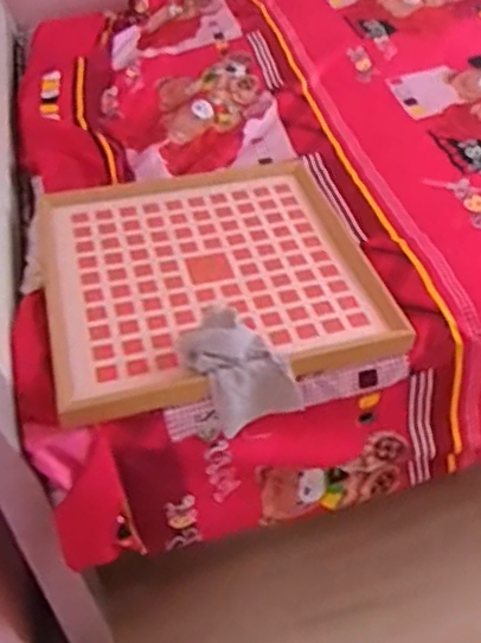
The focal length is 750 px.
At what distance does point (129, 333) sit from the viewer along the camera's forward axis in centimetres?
109.9

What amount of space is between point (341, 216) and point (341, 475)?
425mm

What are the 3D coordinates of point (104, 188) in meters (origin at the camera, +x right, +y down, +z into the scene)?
(-0.246, -0.246, 1.363)

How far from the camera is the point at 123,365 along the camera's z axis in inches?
41.46

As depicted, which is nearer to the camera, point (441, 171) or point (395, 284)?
point (395, 284)

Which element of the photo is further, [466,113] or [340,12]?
[340,12]

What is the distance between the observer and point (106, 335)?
109.9 centimetres

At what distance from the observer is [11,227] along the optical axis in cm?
130.7

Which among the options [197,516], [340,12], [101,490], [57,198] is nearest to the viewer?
[101,490]

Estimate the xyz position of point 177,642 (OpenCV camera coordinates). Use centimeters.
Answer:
(-10.4, 54.1, 143.0)

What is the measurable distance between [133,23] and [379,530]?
1.346 m

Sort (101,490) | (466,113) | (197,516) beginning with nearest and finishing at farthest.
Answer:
(101,490) → (197,516) → (466,113)

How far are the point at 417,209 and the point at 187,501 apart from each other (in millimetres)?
610

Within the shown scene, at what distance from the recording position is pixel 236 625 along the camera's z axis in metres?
1.445

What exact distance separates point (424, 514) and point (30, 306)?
2.763 feet

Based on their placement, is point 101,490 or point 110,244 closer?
point 101,490

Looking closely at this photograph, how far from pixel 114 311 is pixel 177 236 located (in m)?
0.187

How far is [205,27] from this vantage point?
1.879 metres

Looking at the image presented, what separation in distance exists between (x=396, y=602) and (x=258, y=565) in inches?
10.07

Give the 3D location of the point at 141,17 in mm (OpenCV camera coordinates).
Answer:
(-263, -800, 1894)

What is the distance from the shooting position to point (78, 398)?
101.7 cm

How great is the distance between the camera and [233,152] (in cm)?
148.2

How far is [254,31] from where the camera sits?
1.839 meters
